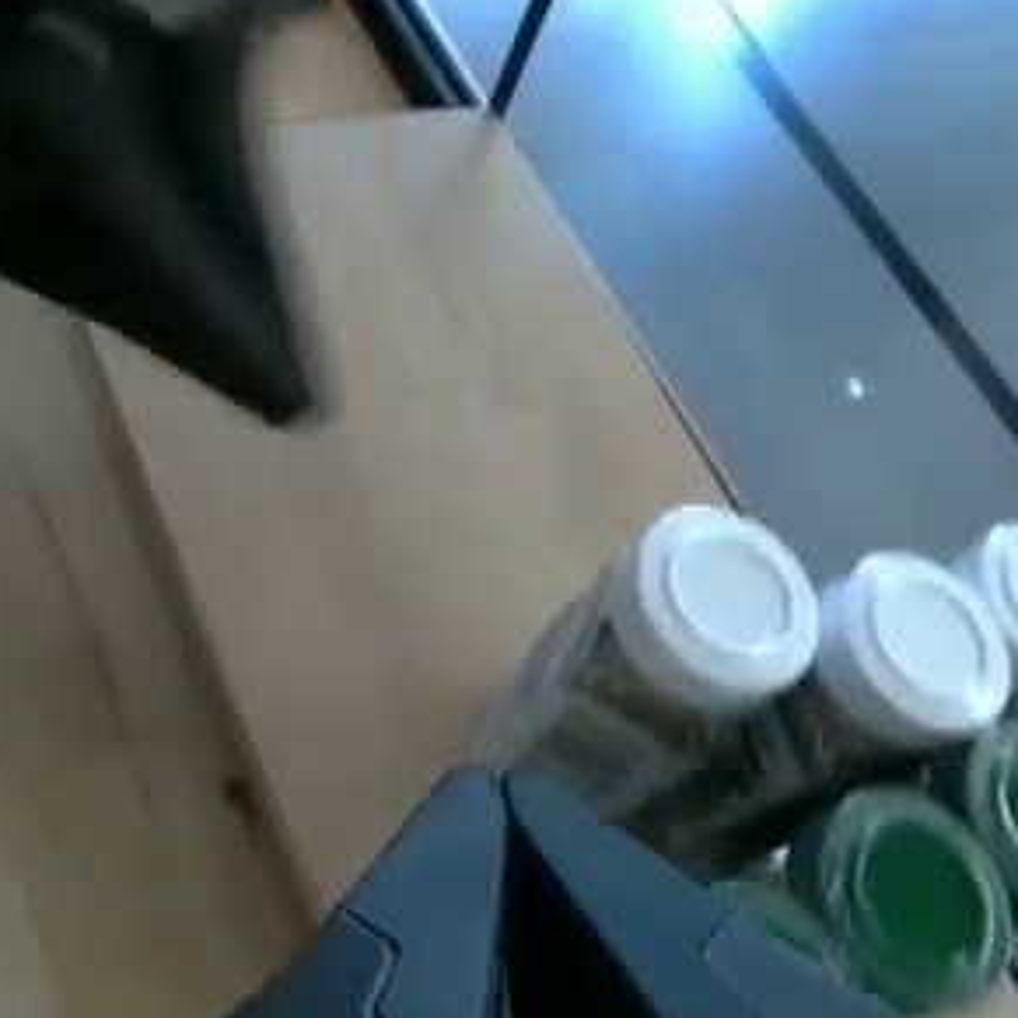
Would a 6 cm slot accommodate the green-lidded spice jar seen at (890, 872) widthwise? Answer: Yes.
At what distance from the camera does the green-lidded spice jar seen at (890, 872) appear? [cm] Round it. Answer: Around 23 cm.
